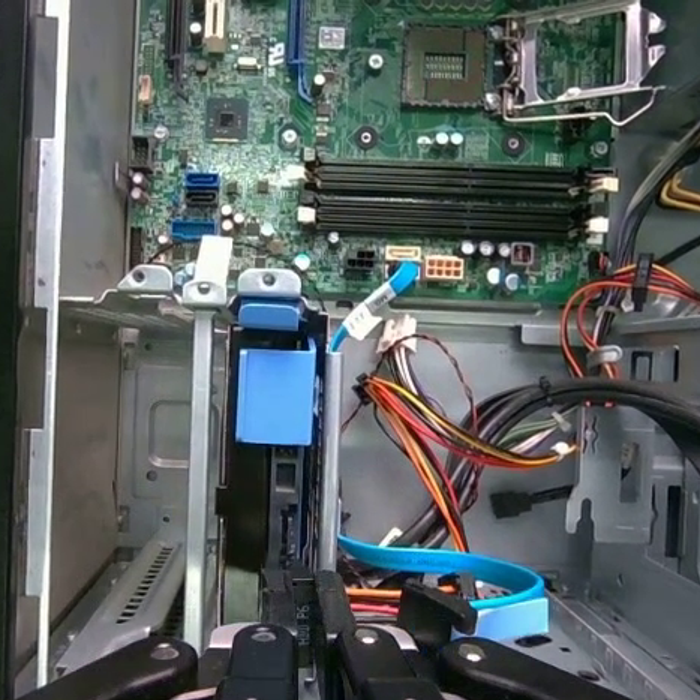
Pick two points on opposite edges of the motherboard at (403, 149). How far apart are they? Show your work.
Real size: about 24.6 cm
Edges: (133, 143), (609, 154)
Size in the image = sqrt((609 - 133)^2 + (154 - 143)^2) = 476 px
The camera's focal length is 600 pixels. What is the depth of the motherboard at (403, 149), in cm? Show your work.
Depth = focal length * real size / size in the image = 600 * 24.6 / 476 = 31.0 cm
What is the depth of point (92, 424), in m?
0.276
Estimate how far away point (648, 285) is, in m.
0.265
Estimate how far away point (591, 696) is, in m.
0.091
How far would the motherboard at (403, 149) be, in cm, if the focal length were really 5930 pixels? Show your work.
Depth = focal length * real size / size in the image = 5930 * 24.6 / 476 = 306.5 cm
